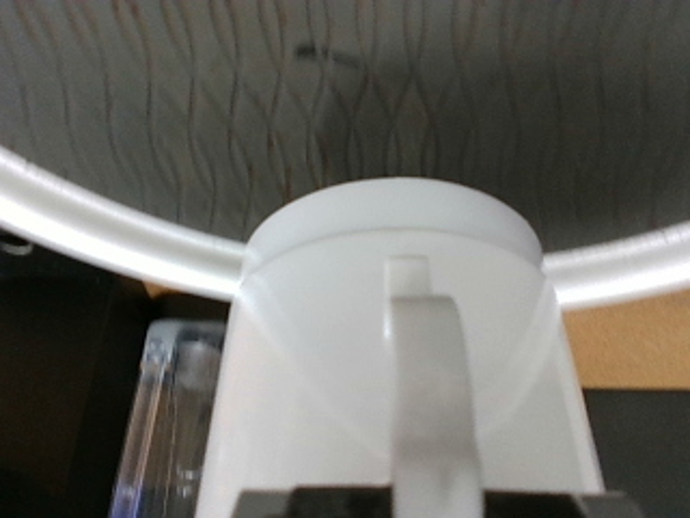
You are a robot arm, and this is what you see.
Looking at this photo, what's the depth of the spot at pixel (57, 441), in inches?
roughly 17.4 inches
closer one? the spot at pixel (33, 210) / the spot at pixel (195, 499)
the spot at pixel (33, 210)
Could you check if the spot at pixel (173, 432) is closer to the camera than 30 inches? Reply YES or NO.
YES
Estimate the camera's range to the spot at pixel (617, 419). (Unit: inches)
roughly 28.8 inches
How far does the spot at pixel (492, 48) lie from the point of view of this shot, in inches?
roughly 5.6 inches
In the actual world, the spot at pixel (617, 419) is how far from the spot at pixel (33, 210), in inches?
roughly 27.3 inches
